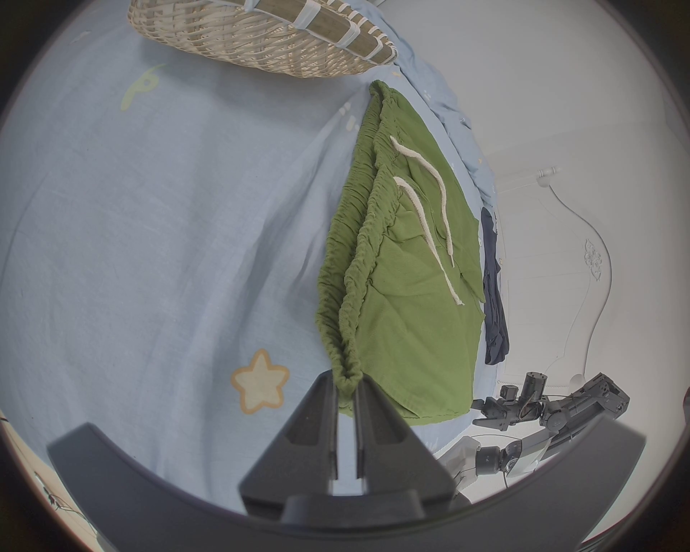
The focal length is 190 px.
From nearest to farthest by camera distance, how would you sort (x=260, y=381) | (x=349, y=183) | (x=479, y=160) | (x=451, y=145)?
(x=260, y=381)
(x=349, y=183)
(x=451, y=145)
(x=479, y=160)

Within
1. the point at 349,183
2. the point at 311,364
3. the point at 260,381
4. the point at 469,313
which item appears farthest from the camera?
the point at 469,313

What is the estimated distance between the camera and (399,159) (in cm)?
17.0

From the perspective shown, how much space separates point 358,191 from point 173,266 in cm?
13.3

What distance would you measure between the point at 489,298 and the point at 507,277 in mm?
543

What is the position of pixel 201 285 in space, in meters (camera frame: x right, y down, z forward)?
(-0.073, 0.005, 0.081)

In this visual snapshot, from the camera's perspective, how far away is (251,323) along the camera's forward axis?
0.315ft

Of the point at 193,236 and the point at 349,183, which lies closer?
the point at 193,236

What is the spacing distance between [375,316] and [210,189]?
5.15 inches

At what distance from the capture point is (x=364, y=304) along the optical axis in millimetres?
124

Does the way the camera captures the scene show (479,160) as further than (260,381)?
Yes

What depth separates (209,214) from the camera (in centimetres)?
8.6

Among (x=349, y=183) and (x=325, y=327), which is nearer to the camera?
(x=325, y=327)

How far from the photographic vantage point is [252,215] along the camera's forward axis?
0.101m

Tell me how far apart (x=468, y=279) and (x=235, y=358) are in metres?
0.391

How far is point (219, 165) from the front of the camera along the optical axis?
0.291ft

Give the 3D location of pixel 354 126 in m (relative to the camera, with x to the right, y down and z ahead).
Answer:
(0.010, -0.163, 0.169)

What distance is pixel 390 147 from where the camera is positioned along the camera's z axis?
16.4 cm

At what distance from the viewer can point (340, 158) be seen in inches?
6.00

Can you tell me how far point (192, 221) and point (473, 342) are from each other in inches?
19.41

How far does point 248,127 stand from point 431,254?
17.9cm

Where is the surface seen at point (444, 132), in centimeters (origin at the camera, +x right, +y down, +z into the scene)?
(33.3, -48.5, 48.2)

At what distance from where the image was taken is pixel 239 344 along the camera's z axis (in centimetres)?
9.0
